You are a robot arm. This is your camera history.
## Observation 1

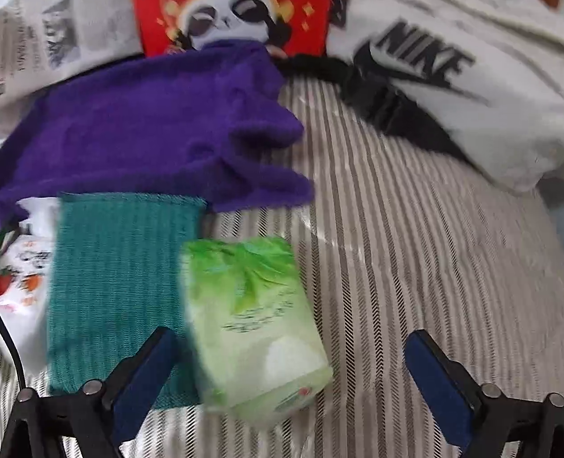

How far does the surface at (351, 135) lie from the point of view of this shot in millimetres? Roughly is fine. 238 mm
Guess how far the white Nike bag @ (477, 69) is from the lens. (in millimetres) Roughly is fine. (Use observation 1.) 161 mm
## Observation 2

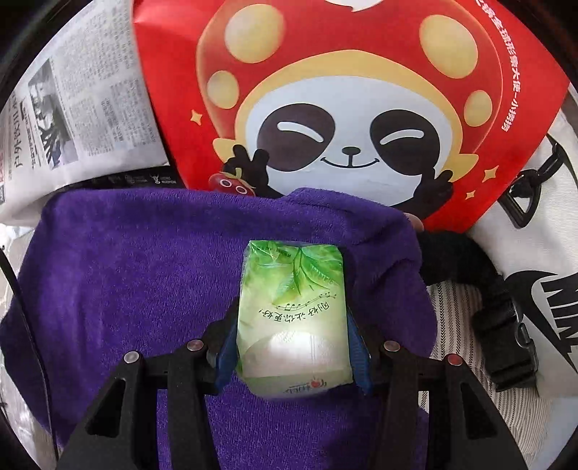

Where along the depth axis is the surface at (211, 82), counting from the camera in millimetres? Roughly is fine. 78 mm
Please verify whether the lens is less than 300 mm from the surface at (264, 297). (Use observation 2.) yes
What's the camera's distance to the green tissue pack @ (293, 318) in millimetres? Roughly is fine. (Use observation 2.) 102 mm
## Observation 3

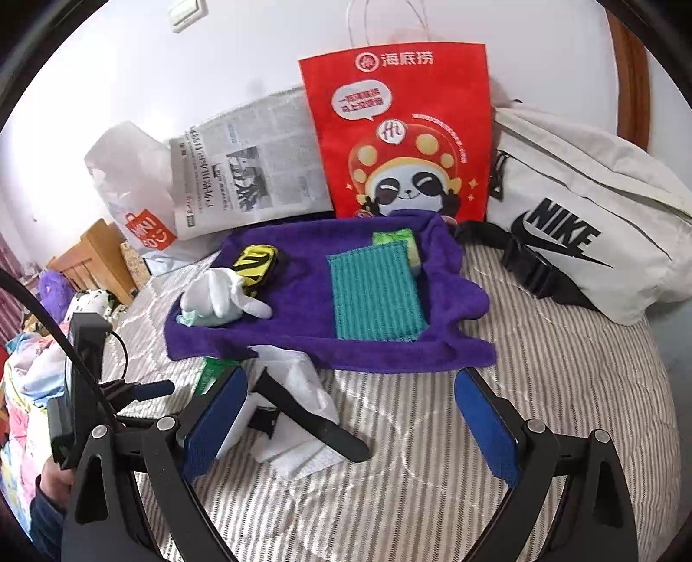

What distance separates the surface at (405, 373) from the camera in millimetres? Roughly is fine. 234 mm
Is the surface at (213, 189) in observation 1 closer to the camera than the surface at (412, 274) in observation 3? yes
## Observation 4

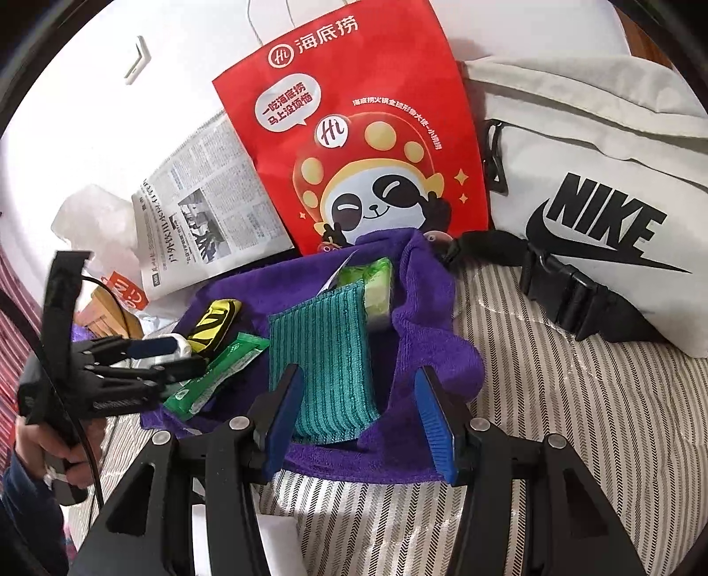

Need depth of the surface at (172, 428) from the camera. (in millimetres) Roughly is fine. 204 mm
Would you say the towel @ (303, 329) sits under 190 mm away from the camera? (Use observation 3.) no
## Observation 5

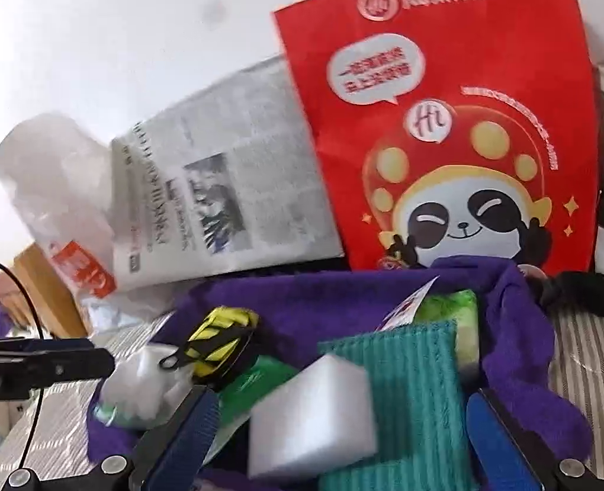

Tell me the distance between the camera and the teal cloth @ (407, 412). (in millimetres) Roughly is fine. 180 mm
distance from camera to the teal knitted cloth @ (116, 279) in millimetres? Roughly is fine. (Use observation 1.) 120 mm
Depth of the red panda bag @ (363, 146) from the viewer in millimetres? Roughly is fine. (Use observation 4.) 221 mm
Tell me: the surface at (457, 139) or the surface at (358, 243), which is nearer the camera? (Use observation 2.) the surface at (457, 139)
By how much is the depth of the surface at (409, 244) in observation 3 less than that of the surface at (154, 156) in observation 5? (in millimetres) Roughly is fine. 67 mm
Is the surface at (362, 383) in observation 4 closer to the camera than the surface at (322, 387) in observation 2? no
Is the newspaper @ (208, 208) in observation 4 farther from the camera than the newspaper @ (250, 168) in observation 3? no
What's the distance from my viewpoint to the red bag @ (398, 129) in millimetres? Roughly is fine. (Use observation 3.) 295 mm
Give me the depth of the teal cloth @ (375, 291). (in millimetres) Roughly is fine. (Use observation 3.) 273 mm
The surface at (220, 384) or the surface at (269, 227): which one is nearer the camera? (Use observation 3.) the surface at (220, 384)
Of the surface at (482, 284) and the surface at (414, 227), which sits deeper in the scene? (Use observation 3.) the surface at (414, 227)
